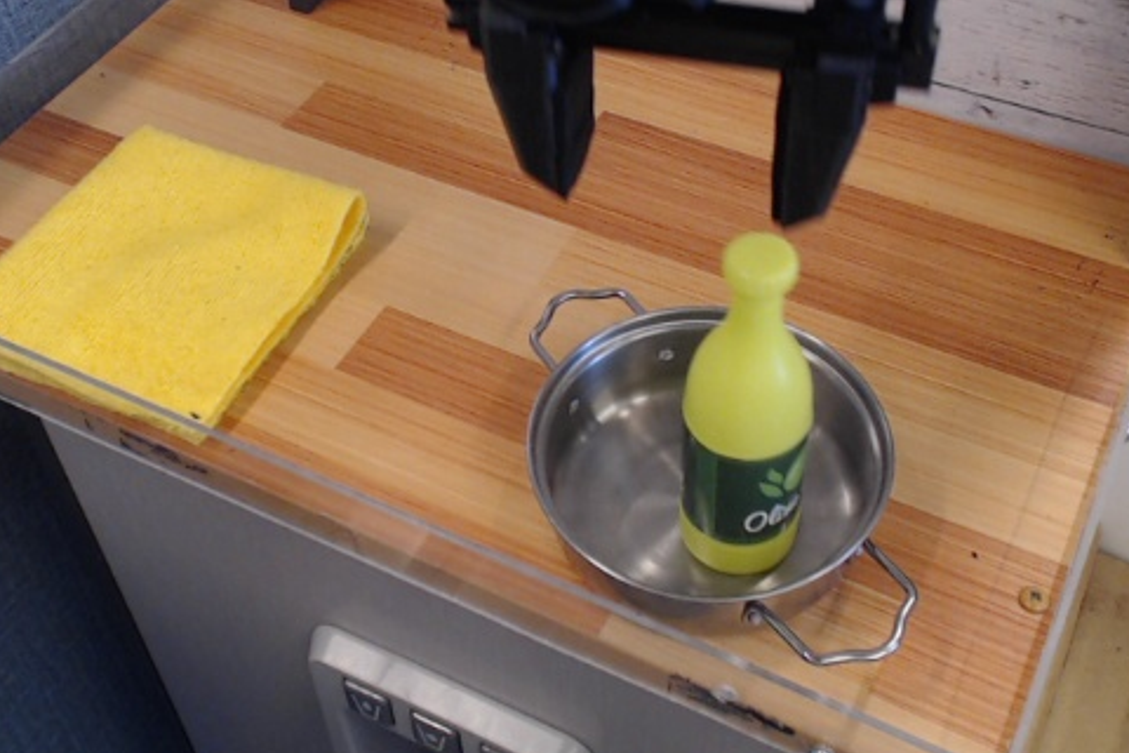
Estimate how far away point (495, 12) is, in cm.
28.8
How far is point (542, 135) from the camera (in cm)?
30.9
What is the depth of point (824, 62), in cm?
27.5
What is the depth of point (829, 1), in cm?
29.0
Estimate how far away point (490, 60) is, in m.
0.297
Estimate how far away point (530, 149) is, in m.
0.314
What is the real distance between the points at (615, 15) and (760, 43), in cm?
3.0
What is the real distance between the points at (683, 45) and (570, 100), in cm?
3.5
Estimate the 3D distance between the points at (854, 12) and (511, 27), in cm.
6.8
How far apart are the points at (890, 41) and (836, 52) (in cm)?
1.4
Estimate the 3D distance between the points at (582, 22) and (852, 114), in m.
0.058
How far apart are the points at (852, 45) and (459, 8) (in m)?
0.082
